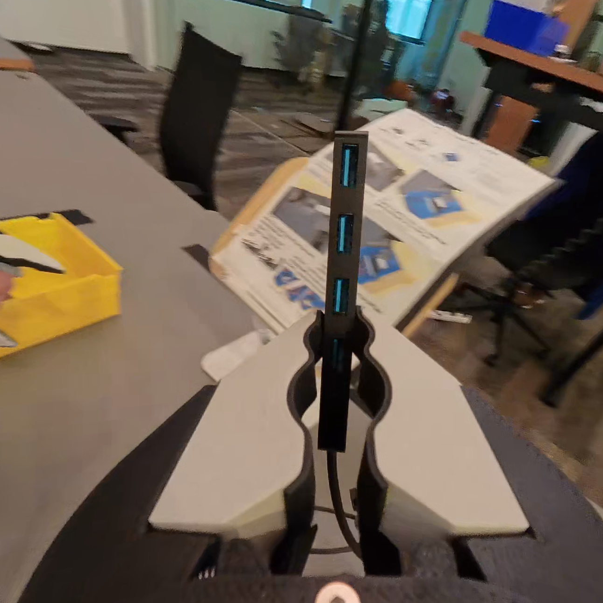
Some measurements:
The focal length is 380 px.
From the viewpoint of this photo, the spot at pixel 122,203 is 1.07 metres away.
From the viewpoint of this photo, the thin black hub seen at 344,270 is 0.12 metres away.
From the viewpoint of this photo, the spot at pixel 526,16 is 1.35 metres away.
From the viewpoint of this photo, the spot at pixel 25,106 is 1.47 metres away.
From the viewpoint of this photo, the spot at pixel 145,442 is 0.08 metres away.
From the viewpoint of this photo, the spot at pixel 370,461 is 0.07 metres away.
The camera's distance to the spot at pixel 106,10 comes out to 4.78 metres.
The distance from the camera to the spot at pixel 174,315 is 0.76 metres.
